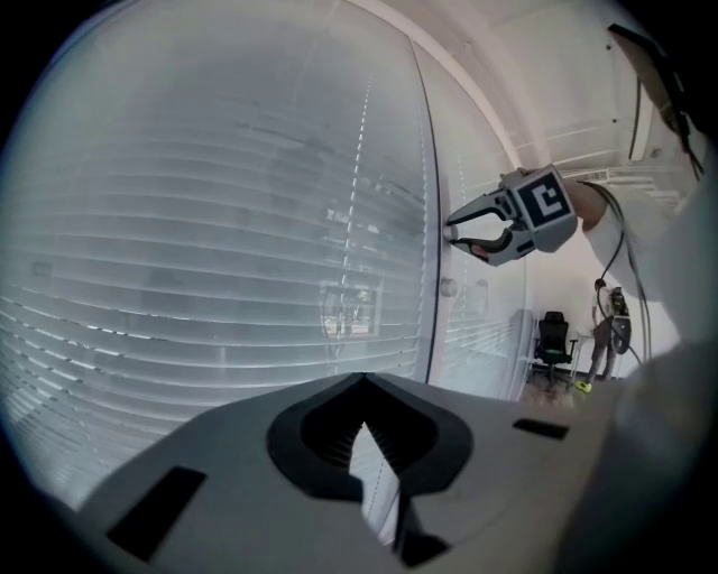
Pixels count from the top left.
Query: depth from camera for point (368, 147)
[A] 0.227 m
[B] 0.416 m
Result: [A]
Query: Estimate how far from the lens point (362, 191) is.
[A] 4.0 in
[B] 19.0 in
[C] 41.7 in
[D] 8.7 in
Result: [D]
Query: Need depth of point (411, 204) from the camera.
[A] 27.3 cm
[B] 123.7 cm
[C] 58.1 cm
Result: [A]
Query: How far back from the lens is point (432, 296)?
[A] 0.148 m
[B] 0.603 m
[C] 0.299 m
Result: [C]
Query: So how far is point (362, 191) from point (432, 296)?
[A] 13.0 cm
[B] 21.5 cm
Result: [B]
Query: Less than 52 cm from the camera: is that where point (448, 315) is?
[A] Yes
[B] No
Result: [A]
